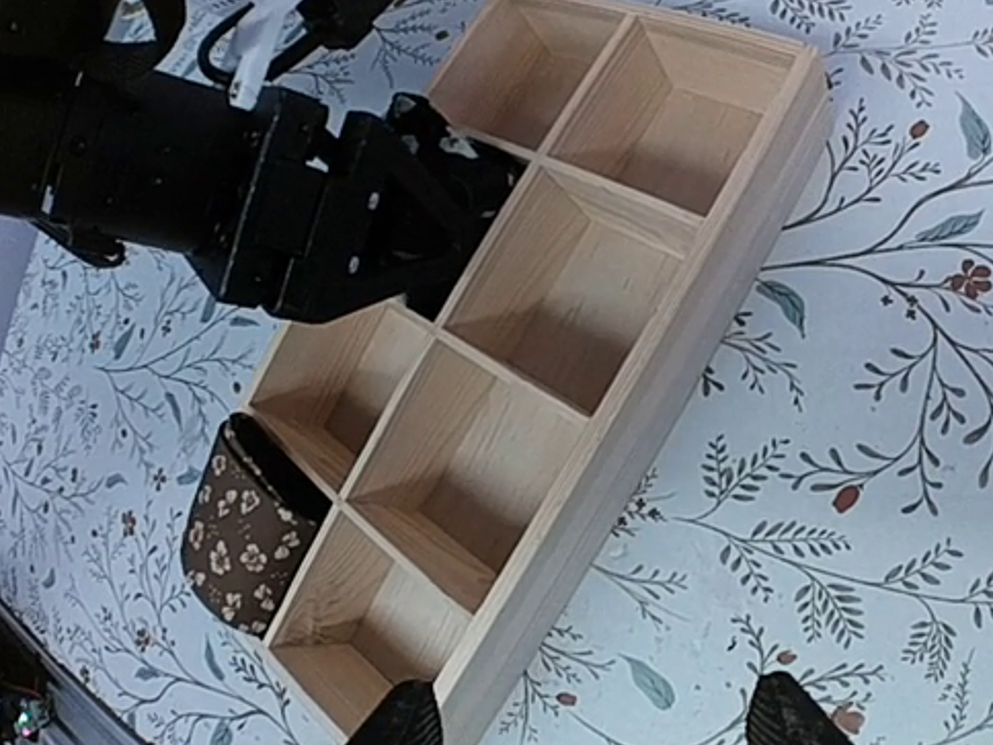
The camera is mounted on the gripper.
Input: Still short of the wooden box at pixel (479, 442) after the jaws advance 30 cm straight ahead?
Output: No.
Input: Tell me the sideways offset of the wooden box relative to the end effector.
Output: Left by 4.5 cm.
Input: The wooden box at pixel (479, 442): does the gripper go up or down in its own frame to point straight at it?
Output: Down.
